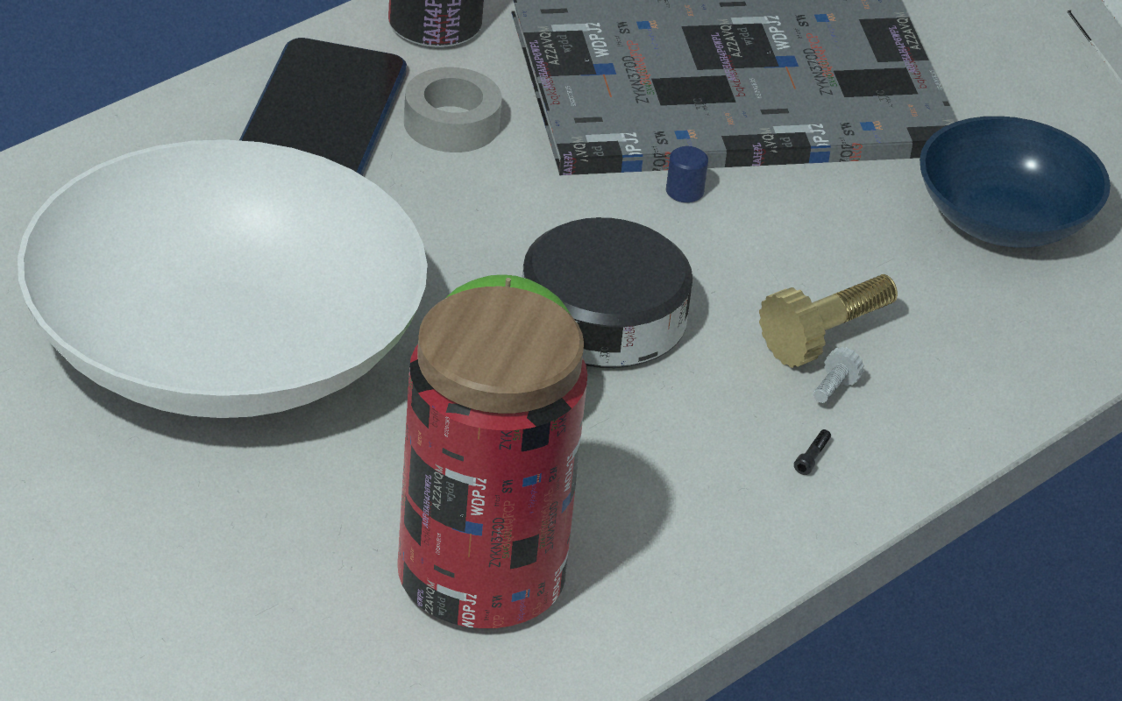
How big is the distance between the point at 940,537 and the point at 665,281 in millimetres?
186

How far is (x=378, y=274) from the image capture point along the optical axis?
1.564 meters

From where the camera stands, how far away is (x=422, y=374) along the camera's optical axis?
1346 mm

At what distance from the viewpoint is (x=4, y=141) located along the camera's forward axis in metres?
2.951

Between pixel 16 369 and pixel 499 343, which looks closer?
pixel 499 343

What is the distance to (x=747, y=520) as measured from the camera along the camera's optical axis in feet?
4.861

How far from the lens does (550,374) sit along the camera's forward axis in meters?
1.328

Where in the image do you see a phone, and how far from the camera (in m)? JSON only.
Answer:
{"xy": [327, 101], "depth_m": 1.697}

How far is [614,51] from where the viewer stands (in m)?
1.750

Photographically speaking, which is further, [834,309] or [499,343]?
[834,309]

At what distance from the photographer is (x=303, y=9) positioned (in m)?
3.156

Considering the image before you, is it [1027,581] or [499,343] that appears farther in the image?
[1027,581]

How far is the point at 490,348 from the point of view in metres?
1.338

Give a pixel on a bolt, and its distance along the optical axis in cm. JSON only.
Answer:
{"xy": [809, 321], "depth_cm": 154.7}

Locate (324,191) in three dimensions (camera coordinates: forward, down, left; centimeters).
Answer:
(159.1, -8.1, 12.0)

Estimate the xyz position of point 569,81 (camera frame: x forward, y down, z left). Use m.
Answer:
(1.724, -0.148, -0.005)

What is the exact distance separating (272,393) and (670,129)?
1.123 ft

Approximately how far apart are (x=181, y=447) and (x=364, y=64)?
32.0cm

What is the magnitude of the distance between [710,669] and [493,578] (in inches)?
4.37
